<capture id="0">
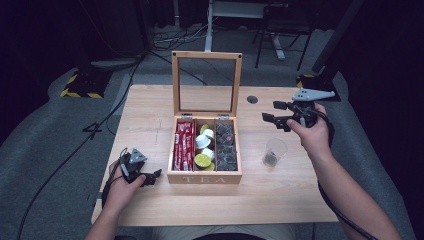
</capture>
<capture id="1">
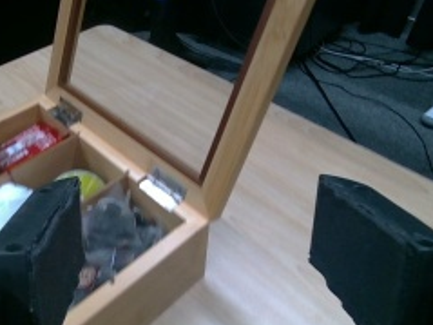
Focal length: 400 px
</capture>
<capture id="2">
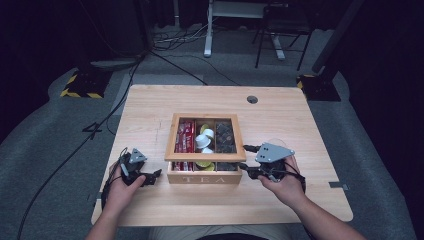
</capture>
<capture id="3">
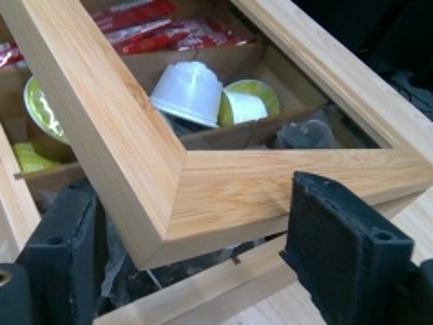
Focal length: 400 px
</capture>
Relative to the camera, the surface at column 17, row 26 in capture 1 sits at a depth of 137.4 cm.
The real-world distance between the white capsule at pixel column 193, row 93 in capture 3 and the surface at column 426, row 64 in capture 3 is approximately 219.5 cm.
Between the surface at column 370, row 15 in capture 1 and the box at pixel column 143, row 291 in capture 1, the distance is 217.5 cm.
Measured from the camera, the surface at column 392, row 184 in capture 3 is 20.6 cm away.
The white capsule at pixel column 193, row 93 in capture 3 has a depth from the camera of 24.1 cm.
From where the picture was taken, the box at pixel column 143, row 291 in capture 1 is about 26.0 cm away.
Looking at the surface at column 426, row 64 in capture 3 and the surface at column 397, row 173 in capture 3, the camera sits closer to the surface at column 397, row 173 in capture 3.
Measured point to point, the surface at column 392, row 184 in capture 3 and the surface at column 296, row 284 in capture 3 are 9.7 cm apart.
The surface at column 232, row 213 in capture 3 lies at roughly 10.7 cm from the camera.
